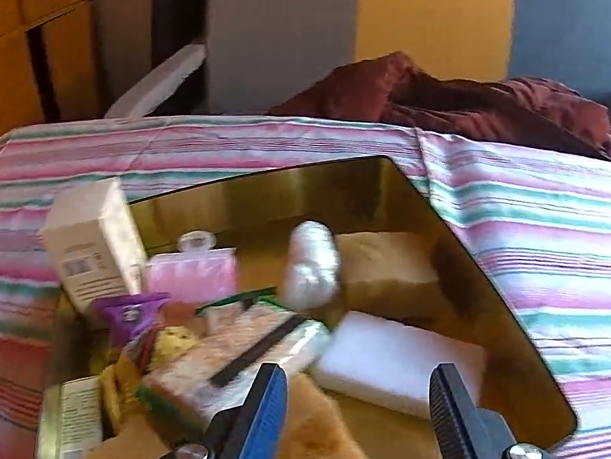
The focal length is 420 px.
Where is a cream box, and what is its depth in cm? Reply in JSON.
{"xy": [95, 243], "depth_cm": 22.5}
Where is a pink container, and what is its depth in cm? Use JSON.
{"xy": [193, 267], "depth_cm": 28.1}
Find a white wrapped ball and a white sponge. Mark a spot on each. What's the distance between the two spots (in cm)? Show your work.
White wrapped ball: pixel (308, 264), depth ≈ 28.5 cm
White sponge: pixel (400, 365), depth ≈ 24.1 cm
Difference across the image ≈ 8.3 cm
Depth difference = 28.5 − 24.1 = 4.4 cm
Straight-line distance = √(difference across the image² + depth difference²) = √(8.3² + 4.4²) = 9.4 cm
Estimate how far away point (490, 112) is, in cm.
60.2
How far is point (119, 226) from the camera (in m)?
0.25
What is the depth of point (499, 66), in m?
0.91
